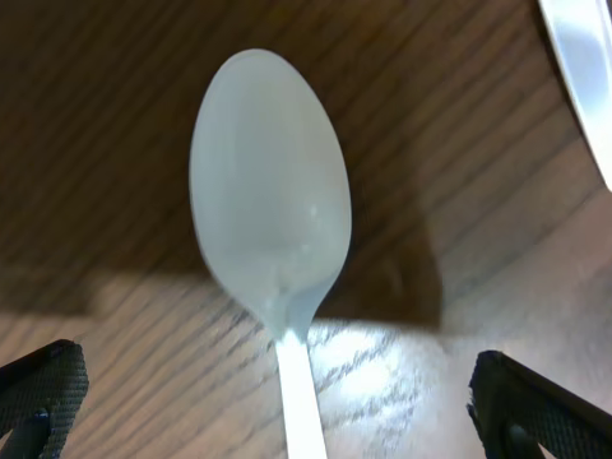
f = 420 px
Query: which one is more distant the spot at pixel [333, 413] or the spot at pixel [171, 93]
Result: spot at pixel [333, 413]
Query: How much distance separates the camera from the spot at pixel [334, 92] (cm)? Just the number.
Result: 9.4
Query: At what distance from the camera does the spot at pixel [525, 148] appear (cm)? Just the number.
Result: 9.9
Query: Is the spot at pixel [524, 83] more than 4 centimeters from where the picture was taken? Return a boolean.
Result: true
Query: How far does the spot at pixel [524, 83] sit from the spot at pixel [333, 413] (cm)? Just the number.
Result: 9.7
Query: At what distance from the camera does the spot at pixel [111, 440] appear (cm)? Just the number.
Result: 11.9
